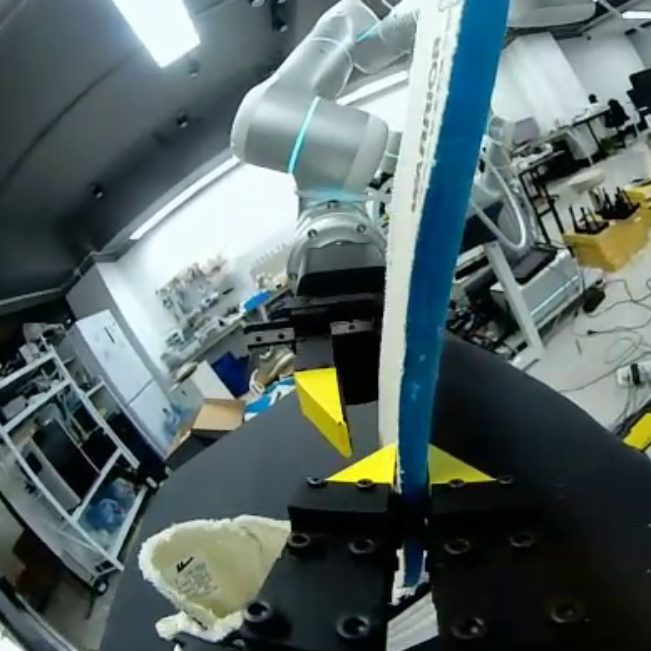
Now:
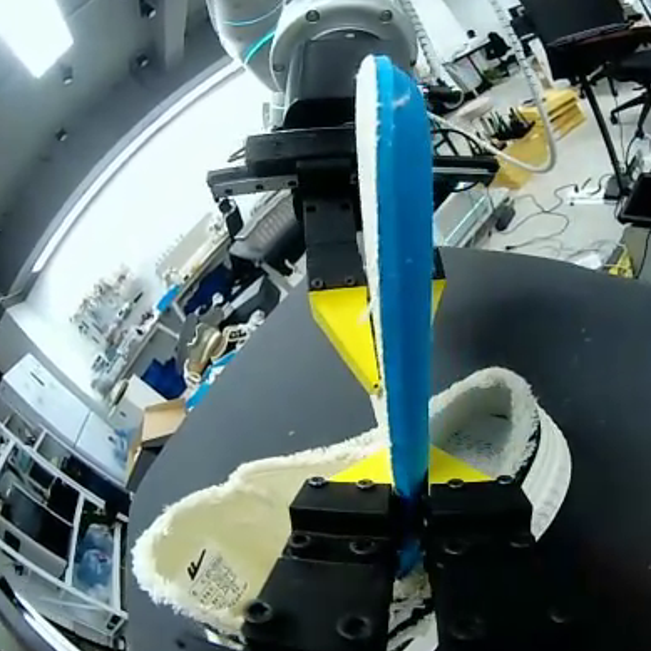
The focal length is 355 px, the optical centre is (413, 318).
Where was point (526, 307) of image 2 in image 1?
[524, 445]
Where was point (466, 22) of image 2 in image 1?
[588, 85]
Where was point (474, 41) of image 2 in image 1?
[594, 106]
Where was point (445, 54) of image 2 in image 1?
[566, 117]
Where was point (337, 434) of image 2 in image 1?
hidden
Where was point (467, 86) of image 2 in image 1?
[584, 153]
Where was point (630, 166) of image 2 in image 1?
out of view
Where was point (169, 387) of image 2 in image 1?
[236, 383]
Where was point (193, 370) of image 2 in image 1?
[259, 381]
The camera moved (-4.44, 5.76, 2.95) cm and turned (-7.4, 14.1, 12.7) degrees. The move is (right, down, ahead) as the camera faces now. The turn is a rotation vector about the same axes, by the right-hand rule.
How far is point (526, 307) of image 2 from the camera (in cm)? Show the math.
Same point in image 1: (524, 445)
Lens distortion: too large to triangulate
Depth by eye ≈ 24.3 cm
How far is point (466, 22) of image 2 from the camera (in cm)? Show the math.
Same point in image 1: (588, 85)
Lens distortion: too large to triangulate
Depth by eye ≈ 461.9 cm
